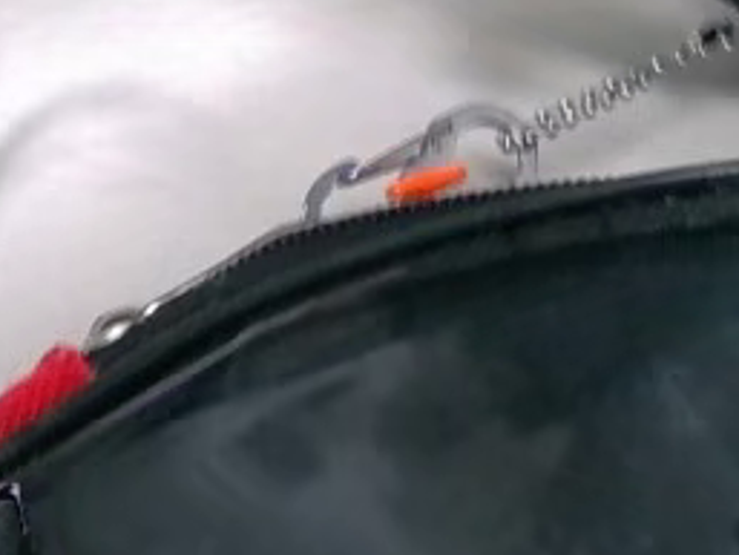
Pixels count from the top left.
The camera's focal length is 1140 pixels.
[INFO] pixel (337,539) distance from viewpoint: 106 millimeters
[INFO] pixel (616,421) depth value: 118 millimeters
[INFO] line length pixel (99,496) to pixel (616,421): 53 millimeters
[INFO] range to pixel (372,283): 119 millimeters
[INFO] depth of pixel (254,450): 110 millimeters
[INFO] pixel (418,418) range from camera: 115 millimeters
[INFO] pixel (179,418) depth from viewpoint: 110 millimeters
[INFO] distance from camera to pixel (99,496): 104 millimeters
